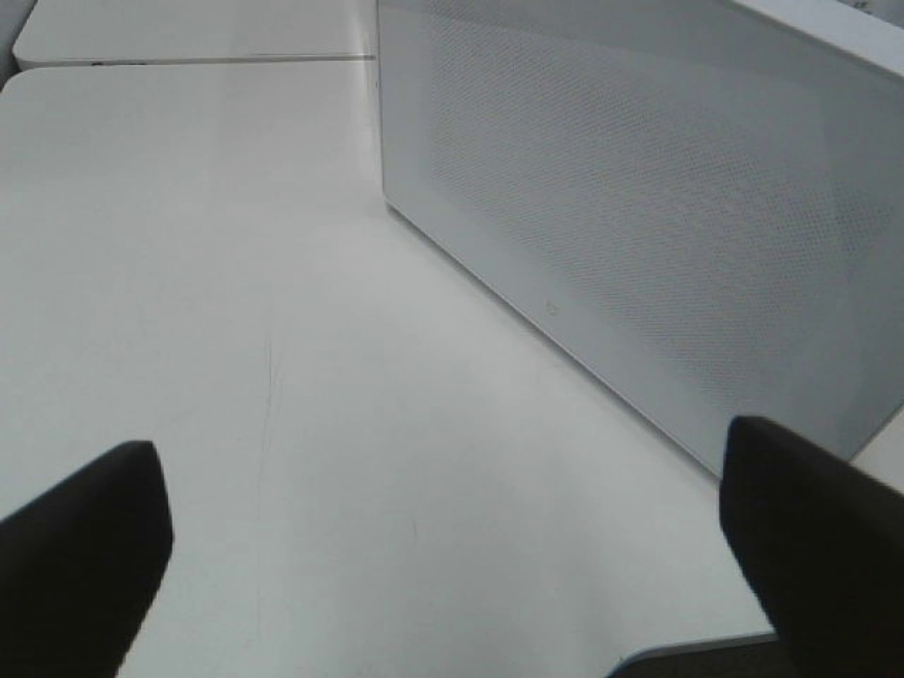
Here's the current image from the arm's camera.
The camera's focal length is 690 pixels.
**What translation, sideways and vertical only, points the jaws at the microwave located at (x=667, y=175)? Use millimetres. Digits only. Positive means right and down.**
(103, -16)

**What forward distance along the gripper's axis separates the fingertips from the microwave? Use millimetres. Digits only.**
217

